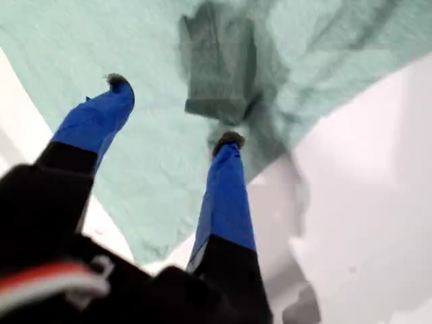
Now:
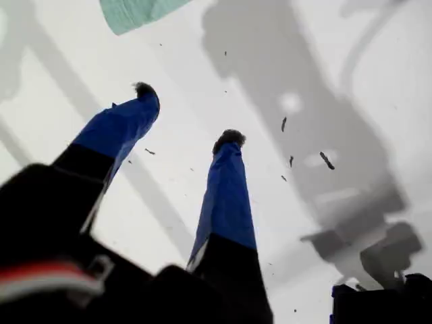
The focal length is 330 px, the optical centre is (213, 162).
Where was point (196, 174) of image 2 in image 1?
[127, 245]
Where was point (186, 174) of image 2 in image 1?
[119, 245]
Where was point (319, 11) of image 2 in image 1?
[198, 144]
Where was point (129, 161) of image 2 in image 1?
hidden
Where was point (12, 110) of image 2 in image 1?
out of view
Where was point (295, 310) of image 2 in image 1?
out of view
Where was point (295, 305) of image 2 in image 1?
out of view
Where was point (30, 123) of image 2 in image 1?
out of view
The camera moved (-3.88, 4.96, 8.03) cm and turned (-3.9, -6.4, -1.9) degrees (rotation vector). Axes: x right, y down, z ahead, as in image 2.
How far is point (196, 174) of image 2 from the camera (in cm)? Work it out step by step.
Same point in image 1: (127, 245)
Lens distortion: small
Without the rotation = (127, 245) rotated by (3.9, 6.4, 1.9) degrees = (164, 218)
Shift in y = 218 − 174 = 44 px
Pixels from centre = 218 − 162 = 56 px
Depth = (focal length × move down − pixels from centre × move ahead) ÷ shift = (330 × 4.96 − 56 × 8.03) ÷ 44 = (1636.8 − 449.68) ÷ 44 = 1187.12 ÷ 44 = 27.0 cm
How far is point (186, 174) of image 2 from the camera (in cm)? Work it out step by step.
Same point in image 1: (119, 245)
Lens distortion: small
Without the rotation = (119, 245) rotated by (3.9, 6.4, 1.9) degrees = (157, 217)
Shift in y = 217 − 174 = 43 px
Pixels from centre = 217 − 162 = 55 px
Depth = (focal length × move down − pixels from centre × move ahead) ÷ shift = (330 × 4.96 − 55 × 8.03) ÷ 43 = (1636.8 − 441.65) ÷ 43 = 1195.15 ÷ 43 = 27.8 cm
